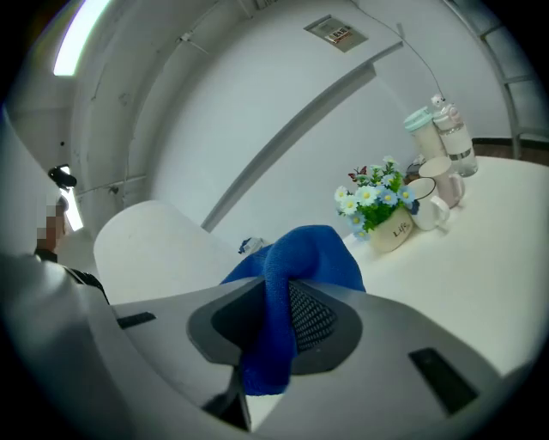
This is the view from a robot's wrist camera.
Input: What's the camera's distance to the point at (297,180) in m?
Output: 1.422 m.
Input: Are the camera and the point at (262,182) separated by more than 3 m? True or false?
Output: False.
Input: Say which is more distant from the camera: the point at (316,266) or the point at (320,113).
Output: The point at (320,113).
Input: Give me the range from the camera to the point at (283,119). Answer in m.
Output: 1.086 m.
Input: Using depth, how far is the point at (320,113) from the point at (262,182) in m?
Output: 1.007 m.
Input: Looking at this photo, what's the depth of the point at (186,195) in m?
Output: 1.763 m.
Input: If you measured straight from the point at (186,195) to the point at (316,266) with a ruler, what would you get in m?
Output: 2.212 m.
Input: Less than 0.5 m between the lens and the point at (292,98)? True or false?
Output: False.
